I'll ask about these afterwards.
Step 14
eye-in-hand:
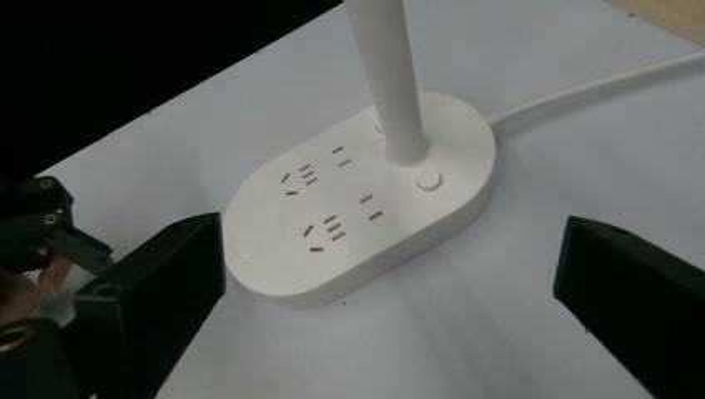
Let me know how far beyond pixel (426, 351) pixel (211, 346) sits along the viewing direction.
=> 0.035 metres
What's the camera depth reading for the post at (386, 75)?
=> 0.161 metres
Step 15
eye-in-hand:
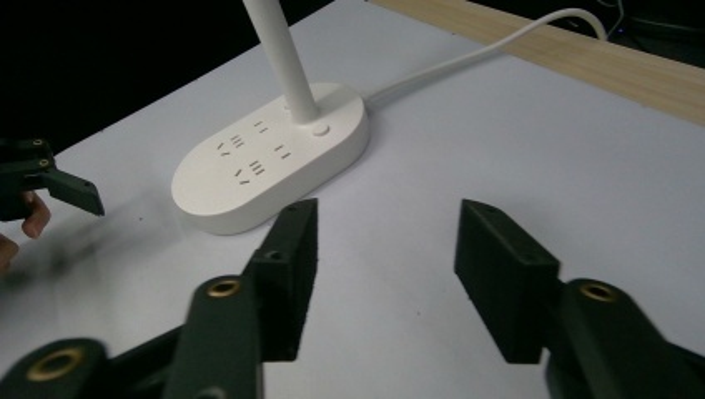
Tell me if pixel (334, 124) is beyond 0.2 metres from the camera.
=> Yes
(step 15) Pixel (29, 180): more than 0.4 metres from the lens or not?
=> No
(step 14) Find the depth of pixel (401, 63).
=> 0.158 metres
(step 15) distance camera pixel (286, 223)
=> 0.092 metres
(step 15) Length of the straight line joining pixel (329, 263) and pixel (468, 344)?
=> 0.104 metres
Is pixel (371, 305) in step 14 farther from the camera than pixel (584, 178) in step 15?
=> No
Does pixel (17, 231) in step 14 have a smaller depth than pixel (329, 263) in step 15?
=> Yes
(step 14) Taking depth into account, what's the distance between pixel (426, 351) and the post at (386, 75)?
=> 0.141 metres
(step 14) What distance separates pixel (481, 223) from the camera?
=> 0.218 metres
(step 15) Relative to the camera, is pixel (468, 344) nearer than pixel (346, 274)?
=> Yes
